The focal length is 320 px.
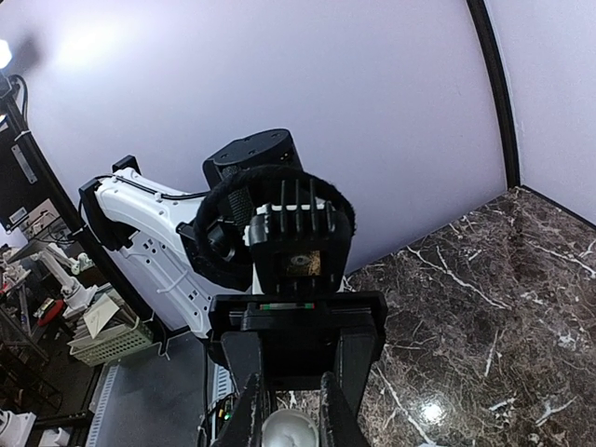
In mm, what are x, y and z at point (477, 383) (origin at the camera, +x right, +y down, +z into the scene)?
(268, 227, 362)

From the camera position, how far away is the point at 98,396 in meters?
0.65

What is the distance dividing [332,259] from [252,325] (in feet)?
0.22

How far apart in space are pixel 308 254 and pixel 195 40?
54.9 centimetres

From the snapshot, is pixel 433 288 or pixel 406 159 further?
pixel 406 159

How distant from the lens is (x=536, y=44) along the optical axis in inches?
16.85

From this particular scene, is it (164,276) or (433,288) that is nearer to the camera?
(164,276)

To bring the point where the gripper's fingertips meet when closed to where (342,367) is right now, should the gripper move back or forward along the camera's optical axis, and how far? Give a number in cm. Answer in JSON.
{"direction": "forward", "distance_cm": 4.8}

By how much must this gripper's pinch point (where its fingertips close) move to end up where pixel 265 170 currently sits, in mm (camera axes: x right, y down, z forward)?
(-9, -72, 23)

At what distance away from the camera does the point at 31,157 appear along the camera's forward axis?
51.4 cm

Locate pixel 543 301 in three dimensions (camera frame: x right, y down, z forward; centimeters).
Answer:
(42.2, 12.8, 40.3)

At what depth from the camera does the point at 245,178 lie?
0.12 metres

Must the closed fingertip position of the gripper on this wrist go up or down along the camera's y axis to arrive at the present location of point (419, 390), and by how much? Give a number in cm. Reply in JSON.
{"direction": "down", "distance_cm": 19.3}

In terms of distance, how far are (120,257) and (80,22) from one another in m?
0.52

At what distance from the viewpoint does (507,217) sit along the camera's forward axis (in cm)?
60.1

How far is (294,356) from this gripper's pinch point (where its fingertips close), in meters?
0.08

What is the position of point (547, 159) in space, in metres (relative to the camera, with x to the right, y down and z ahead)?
(0.590, -0.147, 0.555)

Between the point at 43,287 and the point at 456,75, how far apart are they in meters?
3.63

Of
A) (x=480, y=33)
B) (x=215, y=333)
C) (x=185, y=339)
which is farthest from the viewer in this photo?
(x=185, y=339)

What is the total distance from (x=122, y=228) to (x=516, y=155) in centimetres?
87.4

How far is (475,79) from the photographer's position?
1.964ft

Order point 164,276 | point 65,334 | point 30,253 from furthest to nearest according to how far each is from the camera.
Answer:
1. point 65,334
2. point 30,253
3. point 164,276

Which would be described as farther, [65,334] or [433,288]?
[65,334]

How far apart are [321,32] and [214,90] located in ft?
0.76

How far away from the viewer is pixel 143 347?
758mm

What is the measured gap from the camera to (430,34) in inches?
21.54

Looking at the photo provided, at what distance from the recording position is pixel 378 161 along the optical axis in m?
0.65
